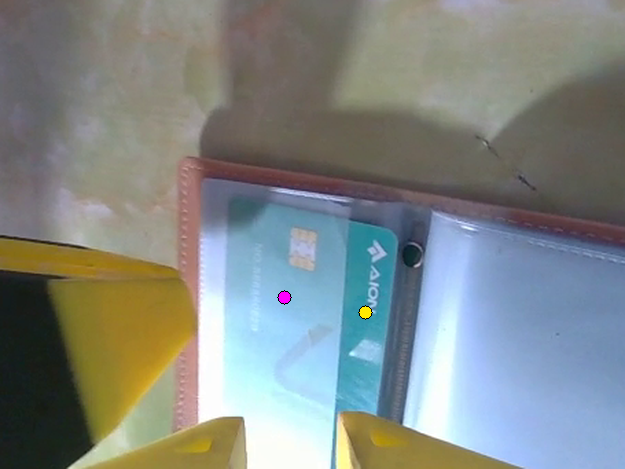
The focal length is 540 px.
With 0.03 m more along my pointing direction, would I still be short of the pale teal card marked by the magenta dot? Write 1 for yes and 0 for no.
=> 1
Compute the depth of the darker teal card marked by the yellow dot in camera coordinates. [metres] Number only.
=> 0.136
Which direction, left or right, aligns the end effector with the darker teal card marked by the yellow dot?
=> right
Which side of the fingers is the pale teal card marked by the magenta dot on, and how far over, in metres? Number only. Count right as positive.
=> -0.001
